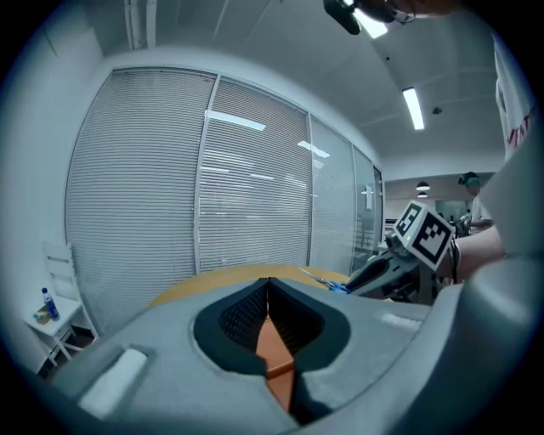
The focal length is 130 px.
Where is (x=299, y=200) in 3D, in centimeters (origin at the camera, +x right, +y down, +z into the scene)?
(28.7, -15.6, 127.9)

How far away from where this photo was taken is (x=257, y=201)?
1.045m

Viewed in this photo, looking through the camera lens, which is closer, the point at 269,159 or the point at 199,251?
the point at 199,251

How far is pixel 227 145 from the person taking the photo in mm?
895

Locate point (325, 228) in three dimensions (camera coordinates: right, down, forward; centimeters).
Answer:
(67.4, 14.7, 150.9)

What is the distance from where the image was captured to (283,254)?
3.905 ft

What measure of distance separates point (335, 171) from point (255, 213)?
1.316m

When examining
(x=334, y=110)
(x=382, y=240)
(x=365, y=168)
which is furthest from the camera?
(x=382, y=240)

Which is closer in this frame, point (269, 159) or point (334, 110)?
point (269, 159)

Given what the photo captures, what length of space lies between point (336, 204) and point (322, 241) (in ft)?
1.811

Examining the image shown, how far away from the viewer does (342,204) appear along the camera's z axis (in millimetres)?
1708

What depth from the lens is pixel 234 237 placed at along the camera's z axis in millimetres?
947

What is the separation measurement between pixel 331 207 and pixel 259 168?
1.070 m

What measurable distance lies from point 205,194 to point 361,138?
3239 millimetres

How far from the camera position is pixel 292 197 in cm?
123.1

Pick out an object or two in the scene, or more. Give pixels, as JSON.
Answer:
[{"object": "scissors", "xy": [329, 284]}]

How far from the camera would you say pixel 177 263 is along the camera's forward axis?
74.0 cm

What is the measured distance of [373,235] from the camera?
99.69 inches
